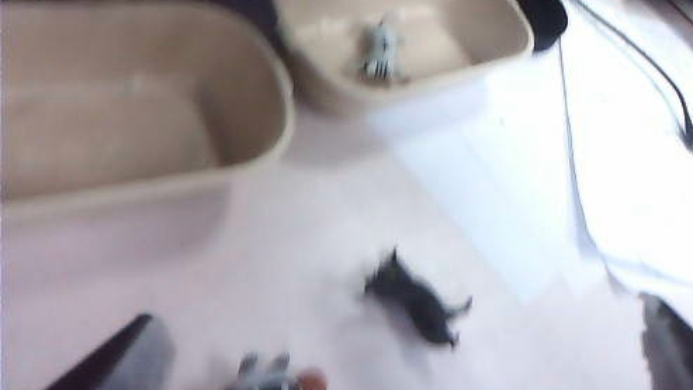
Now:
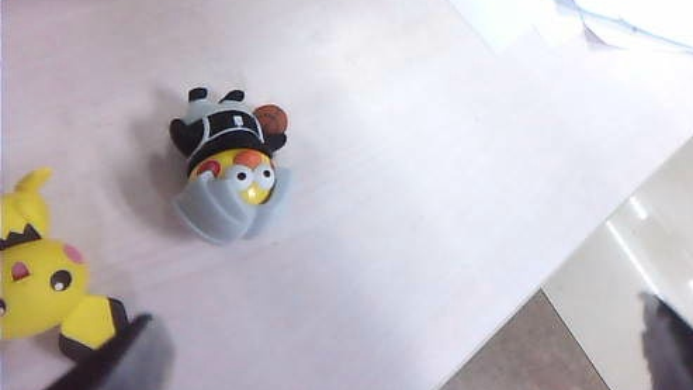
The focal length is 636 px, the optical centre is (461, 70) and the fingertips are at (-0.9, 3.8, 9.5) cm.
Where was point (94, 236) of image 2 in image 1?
out of view
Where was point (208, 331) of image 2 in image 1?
out of view
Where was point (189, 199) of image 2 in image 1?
out of view
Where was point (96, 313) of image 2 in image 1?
out of view
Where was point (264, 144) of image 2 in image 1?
out of view
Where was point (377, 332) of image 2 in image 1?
out of view
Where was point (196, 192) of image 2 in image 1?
out of view
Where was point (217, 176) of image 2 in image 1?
out of view
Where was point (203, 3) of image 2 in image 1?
[258, 267]
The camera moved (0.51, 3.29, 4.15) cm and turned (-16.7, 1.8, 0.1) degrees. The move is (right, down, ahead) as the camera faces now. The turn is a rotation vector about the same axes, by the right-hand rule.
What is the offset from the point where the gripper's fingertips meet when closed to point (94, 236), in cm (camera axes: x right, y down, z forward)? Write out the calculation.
Match in image 1: out of view, so can't triangulate
Depth ~ 22.9 cm
Right of the camera = (x - centre x) * depth / focal length = (94 - 461) * 22.9 / 636 = -13.2 cm
Down from the camera = (y - centre y) * depth / focal length = (236 - 70) * 22.9 / 636 = 6.0 cm
From the fingertips = (right, down, depth) - fingertips = (-13.2, 6.0, 22.9) - (-0.9, 3.8, 9.5) = (-12.3, 2.2, 13.4) cm
Between the fingers? no
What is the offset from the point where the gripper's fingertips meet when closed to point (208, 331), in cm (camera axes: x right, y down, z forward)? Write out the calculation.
Match in image 1: out of view, so can't triangulate
Depth ~ 23.4 cm
Right of the camera = (x - centre x) * depth / focal length = (208 - 461) * 23.4 / 636 = -9.3 cm
Down from the camera = (y - centre y) * depth / focal length = (331 - 70) * 23.4 / 636 = 9.6 cm
From the fingertips = (right, down, depth) - fingertips = (-9.3, 9.6, 23.4) - (-0.9, 3.8, 9.5) = (-8.4, 5.8, 13.9) cm
Between the fingers? no
